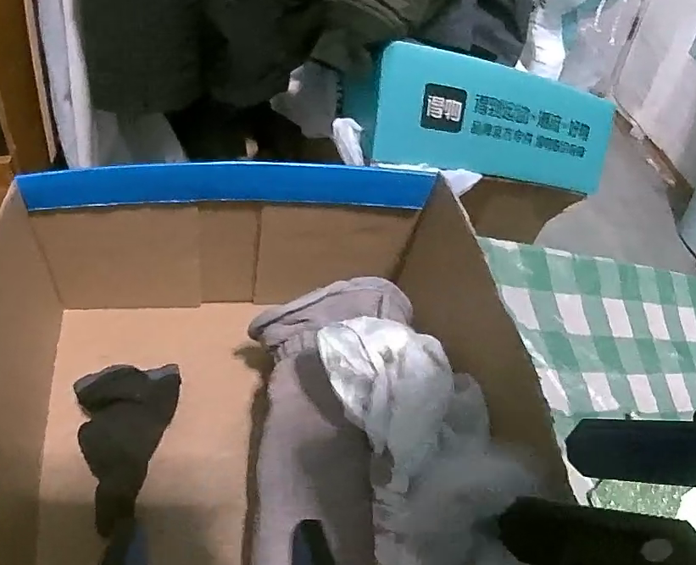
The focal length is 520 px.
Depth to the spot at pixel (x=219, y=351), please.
11.7 inches.
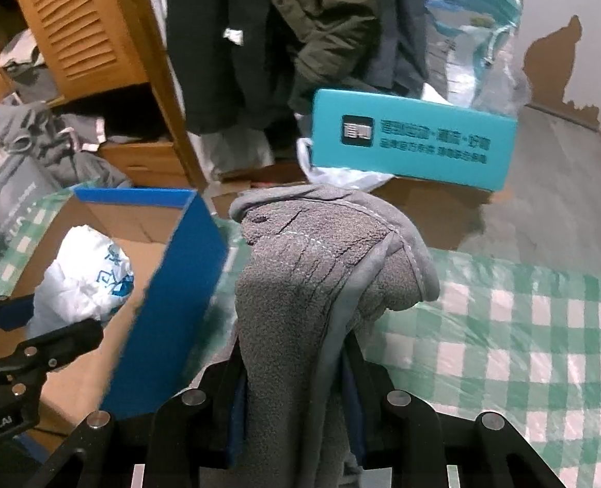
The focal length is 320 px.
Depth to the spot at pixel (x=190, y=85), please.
21.0 inches.
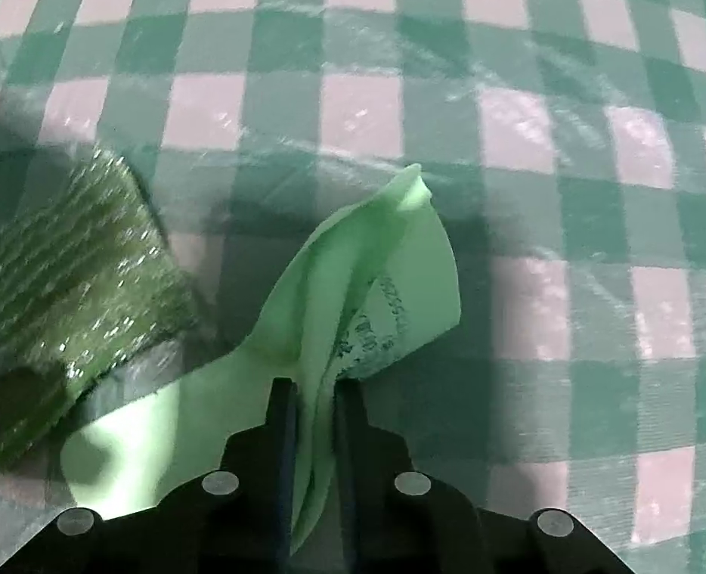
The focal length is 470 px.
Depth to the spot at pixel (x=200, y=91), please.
6.3 inches.
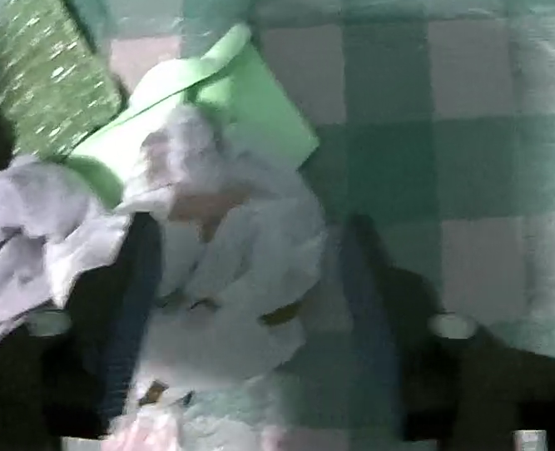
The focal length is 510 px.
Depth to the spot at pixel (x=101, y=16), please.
7.0 inches.
